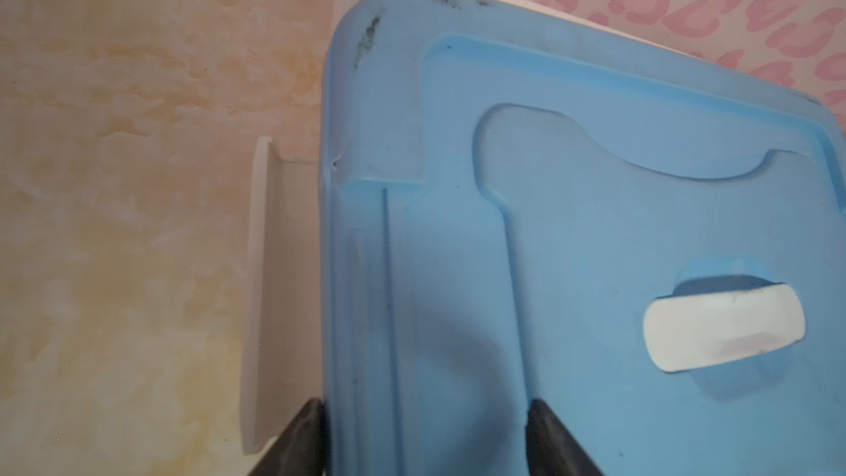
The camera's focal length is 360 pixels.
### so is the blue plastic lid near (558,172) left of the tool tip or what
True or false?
False

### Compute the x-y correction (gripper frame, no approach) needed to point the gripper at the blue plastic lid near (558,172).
Right 0.051 m, up 0.043 m

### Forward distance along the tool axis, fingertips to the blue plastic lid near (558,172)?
0.062 m

